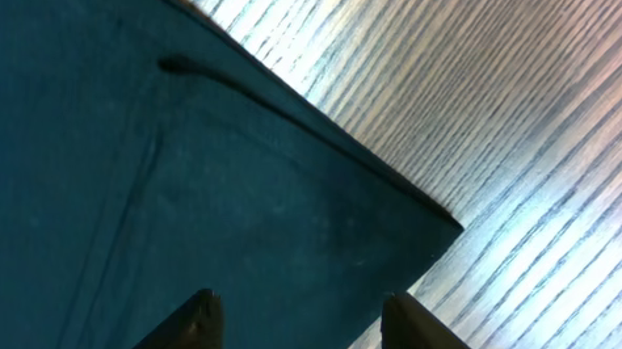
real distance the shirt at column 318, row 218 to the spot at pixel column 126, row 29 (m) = 0.13
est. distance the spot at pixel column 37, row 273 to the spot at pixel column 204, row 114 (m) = 0.13
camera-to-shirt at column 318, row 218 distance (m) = 0.20
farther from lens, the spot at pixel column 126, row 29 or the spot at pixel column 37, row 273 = spot at pixel column 37, row 273
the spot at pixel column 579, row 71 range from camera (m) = 0.18
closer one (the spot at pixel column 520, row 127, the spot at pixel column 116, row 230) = spot at pixel column 520, row 127
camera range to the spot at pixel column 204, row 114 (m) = 0.20
